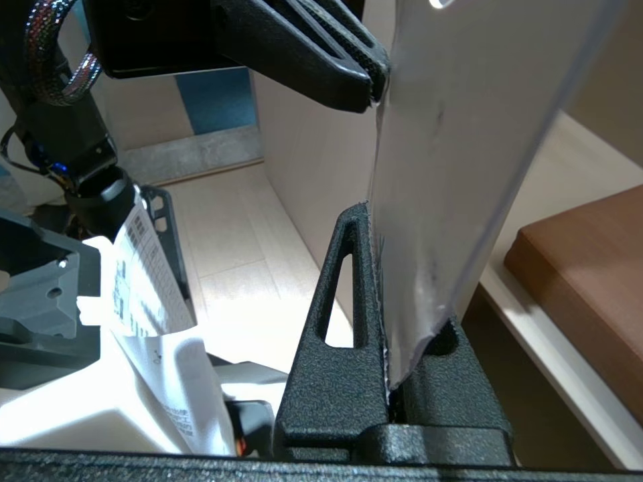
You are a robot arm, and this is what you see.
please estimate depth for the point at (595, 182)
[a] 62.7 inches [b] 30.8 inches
b
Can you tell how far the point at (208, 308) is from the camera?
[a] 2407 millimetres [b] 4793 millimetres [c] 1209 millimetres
c
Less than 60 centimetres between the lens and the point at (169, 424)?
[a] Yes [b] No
a
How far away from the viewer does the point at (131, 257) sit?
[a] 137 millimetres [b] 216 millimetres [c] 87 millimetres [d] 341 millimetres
d
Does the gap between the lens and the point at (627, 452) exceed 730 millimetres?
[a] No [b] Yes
a
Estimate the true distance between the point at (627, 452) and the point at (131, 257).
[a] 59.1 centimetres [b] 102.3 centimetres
a
